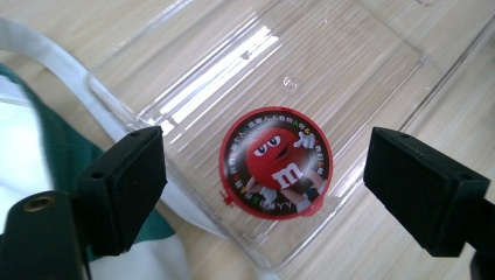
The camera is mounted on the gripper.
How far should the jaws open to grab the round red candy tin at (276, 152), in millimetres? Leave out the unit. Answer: 62
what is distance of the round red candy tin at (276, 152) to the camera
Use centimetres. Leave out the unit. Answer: 14.0
